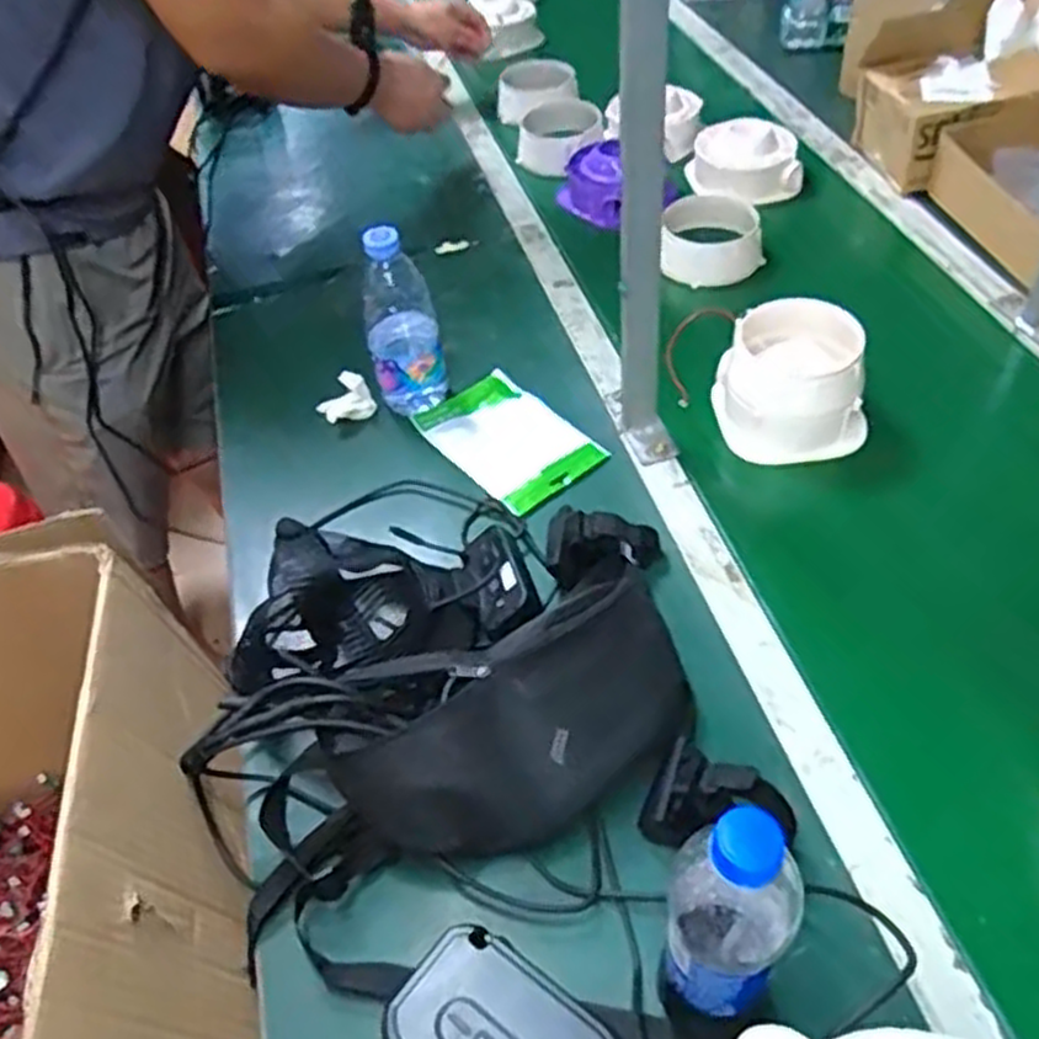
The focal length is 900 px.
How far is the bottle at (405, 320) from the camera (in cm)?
89.1
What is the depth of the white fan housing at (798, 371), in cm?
86.4
